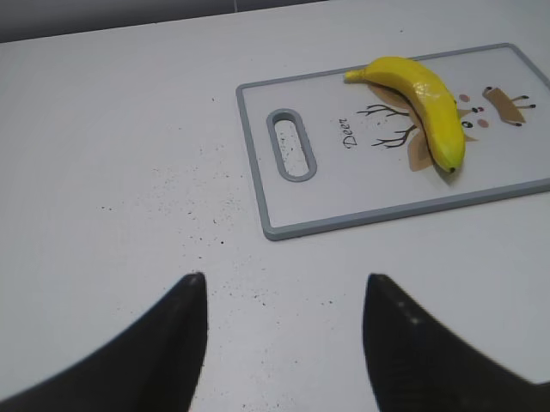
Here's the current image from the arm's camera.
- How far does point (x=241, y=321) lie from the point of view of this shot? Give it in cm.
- 33.8 cm
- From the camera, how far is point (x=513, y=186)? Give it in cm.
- 39.8 cm
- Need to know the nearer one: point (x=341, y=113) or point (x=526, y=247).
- point (x=526, y=247)
